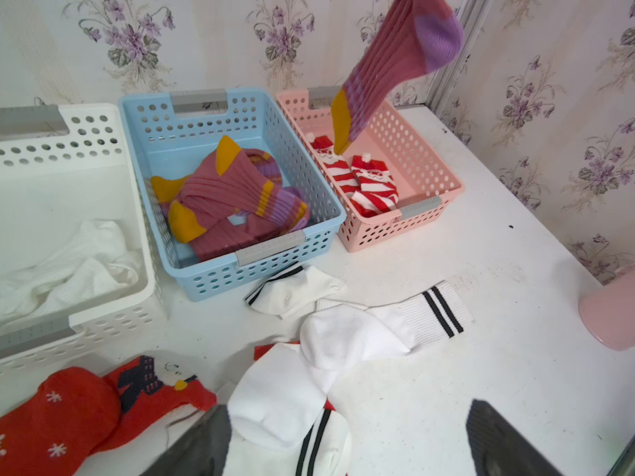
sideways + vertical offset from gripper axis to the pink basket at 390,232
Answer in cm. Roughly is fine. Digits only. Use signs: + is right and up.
[6, -9]
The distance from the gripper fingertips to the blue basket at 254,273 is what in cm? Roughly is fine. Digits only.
30
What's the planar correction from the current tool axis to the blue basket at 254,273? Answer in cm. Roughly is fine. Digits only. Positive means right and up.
[-12, -10]
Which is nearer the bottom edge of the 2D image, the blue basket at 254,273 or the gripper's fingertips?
the gripper's fingertips
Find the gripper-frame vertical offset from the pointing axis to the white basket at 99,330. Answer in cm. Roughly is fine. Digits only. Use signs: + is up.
-10
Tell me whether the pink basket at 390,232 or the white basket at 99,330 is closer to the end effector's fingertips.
white basket
